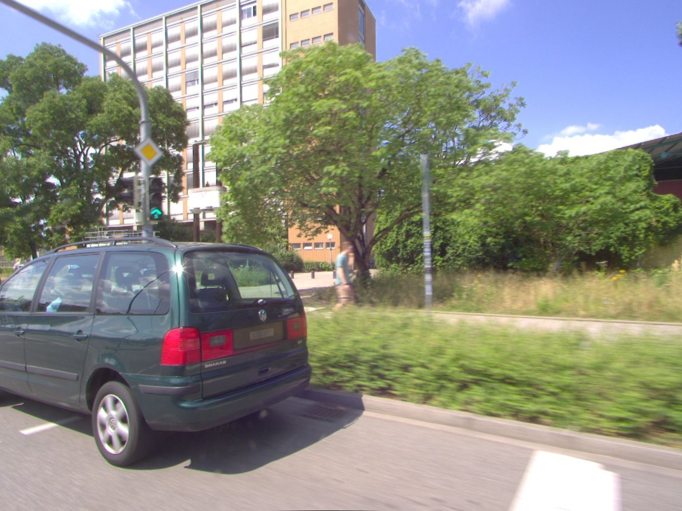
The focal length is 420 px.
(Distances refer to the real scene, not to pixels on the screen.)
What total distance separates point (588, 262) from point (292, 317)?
20923 mm

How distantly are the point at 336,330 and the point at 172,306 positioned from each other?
2.34 metres

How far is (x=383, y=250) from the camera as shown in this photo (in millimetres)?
23671

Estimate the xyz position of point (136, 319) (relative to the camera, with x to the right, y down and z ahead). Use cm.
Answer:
(-153, 46, 307)

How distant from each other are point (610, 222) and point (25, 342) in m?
17.6

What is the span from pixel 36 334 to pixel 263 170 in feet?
23.9

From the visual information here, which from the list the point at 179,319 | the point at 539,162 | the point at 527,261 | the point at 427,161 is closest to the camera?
the point at 179,319

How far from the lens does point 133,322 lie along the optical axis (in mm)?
3068

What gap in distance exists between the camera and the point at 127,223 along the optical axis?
67033 mm

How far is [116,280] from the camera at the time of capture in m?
3.28

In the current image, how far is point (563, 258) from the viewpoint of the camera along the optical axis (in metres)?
16.0

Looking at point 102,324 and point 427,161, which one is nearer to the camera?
point 102,324

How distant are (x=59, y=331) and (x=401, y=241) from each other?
20.3 m

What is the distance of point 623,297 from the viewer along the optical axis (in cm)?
1010

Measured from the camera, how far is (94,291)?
422 centimetres

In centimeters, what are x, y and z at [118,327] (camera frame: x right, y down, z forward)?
(-172, 54, 316)

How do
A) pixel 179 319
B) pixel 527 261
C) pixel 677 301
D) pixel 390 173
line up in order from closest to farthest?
pixel 179 319
pixel 677 301
pixel 527 261
pixel 390 173

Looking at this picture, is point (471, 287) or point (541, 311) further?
point (471, 287)

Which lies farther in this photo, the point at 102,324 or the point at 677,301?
the point at 677,301

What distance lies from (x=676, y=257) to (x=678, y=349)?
19.2m

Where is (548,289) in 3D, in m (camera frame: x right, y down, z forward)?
(5.04, 0.81, 10.40)

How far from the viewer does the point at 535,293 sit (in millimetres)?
10479

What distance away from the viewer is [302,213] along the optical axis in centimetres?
1934
